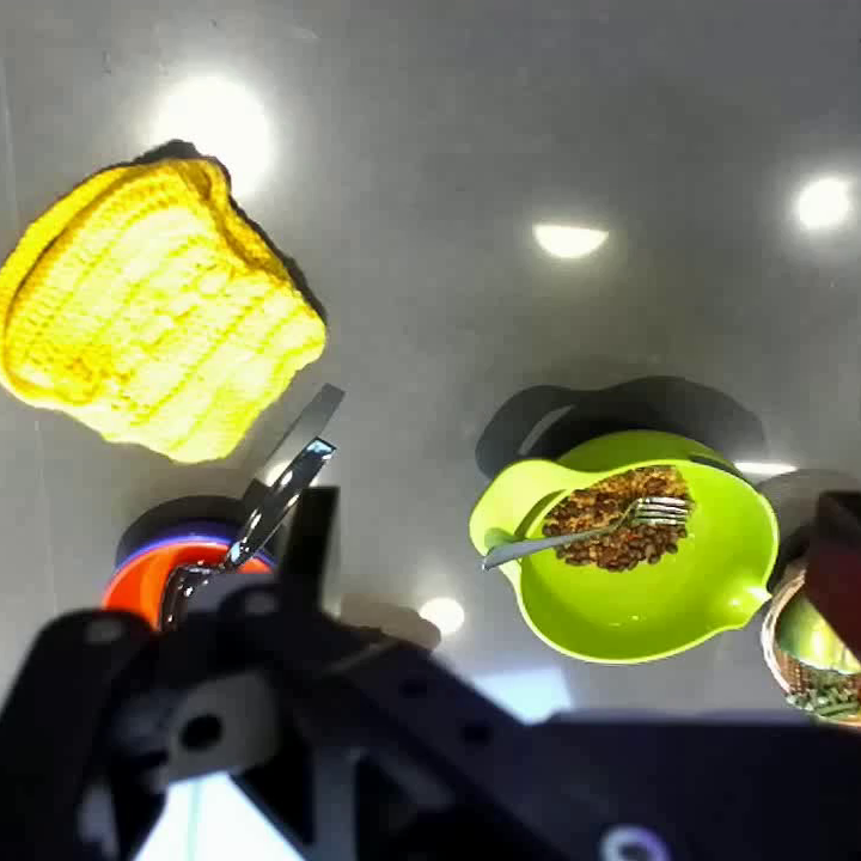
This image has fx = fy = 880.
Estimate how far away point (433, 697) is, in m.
0.090
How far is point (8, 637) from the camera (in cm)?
70.4
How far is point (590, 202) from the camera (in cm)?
56.5
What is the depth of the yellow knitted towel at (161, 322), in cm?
53.2
